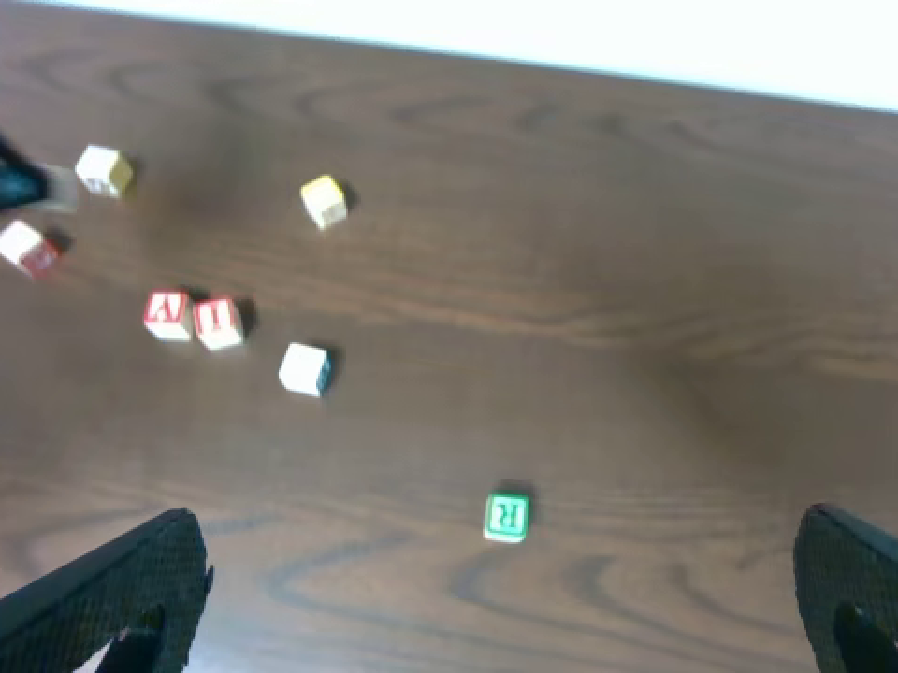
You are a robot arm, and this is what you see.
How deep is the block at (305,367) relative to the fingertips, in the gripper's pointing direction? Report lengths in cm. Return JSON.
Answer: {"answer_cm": 36.3}
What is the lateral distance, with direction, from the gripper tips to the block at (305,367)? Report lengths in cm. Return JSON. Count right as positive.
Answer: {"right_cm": -15.2}
